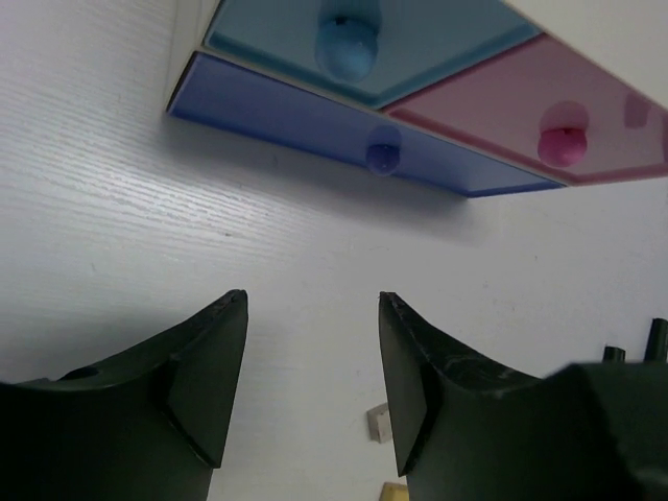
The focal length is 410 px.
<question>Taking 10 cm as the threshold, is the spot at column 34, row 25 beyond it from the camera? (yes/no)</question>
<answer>Yes</answer>
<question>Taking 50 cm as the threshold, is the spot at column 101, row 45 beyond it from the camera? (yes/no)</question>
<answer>No</answer>
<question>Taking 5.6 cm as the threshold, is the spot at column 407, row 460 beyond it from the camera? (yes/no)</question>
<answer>Yes</answer>
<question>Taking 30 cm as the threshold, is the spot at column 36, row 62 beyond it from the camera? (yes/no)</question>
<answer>No</answer>
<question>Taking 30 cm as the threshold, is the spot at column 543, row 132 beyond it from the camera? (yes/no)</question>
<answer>No</answer>
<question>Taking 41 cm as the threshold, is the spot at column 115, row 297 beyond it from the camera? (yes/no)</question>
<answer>No</answer>
